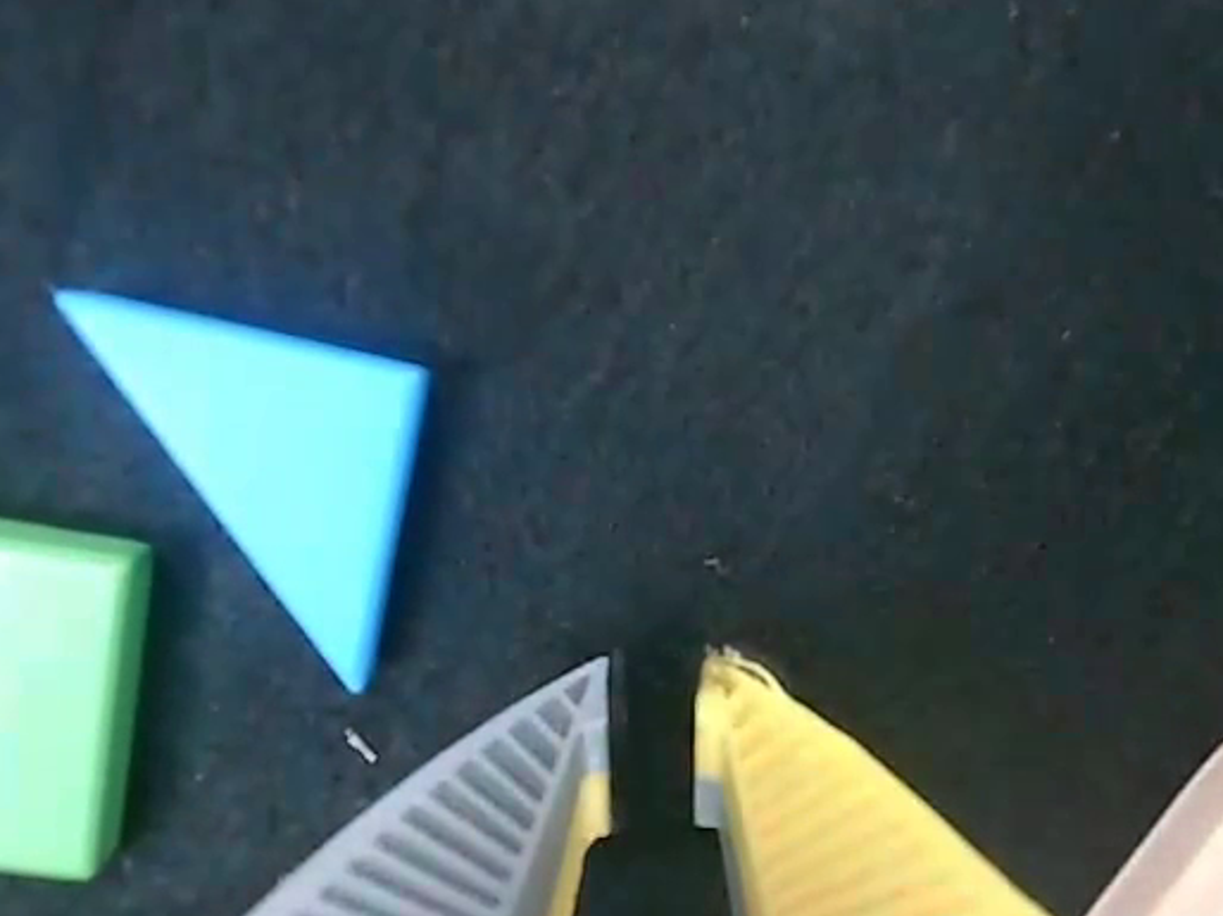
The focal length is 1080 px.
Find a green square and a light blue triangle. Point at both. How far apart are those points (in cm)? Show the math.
Green square: at (27, 688), depth ≈ 10.8 cm
Light blue triangle: at (265, 448), depth ≈ 10.7 cm
Gap in the image plane ≈ 3.4 cm
Depth gap = 10.8 - 10.7 = 0.1 cm
Straight-line distance = √(gap in the image plane² + depth gap²) = √(3.4² + 0.1²) = 3.4 cm
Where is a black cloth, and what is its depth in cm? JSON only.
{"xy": [967, 284], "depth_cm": 12.1}
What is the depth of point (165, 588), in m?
0.116
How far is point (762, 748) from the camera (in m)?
0.108
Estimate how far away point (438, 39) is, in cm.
10.9
